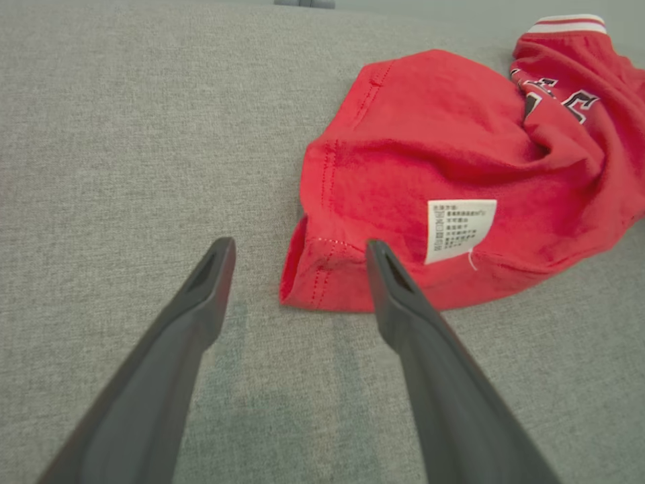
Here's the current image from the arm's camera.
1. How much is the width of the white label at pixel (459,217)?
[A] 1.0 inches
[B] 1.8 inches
A
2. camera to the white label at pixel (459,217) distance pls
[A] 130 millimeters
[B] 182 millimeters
A
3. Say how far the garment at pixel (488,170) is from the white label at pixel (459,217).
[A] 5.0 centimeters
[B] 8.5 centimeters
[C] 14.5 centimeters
A
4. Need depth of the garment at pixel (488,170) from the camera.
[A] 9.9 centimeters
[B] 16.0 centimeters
B
